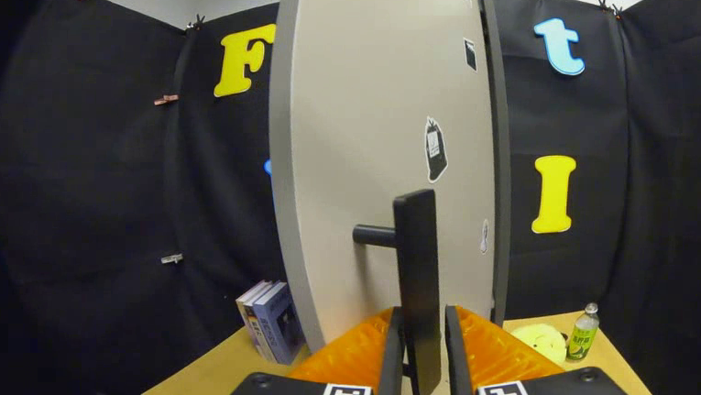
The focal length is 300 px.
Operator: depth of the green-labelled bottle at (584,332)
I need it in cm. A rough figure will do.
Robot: About 45 centimetres.
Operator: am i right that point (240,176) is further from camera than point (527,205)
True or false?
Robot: True.
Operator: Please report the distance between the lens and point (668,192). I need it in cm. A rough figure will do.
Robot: About 51 centimetres.
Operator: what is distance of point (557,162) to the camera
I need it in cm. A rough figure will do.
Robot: About 77 centimetres.
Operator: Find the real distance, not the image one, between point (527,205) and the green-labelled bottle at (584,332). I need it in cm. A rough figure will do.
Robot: About 51 centimetres.
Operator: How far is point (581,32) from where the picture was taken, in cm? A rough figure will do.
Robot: About 65 centimetres.
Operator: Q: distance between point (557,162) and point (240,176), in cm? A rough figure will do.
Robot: About 106 centimetres.
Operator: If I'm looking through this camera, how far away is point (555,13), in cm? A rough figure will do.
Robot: About 66 centimetres.
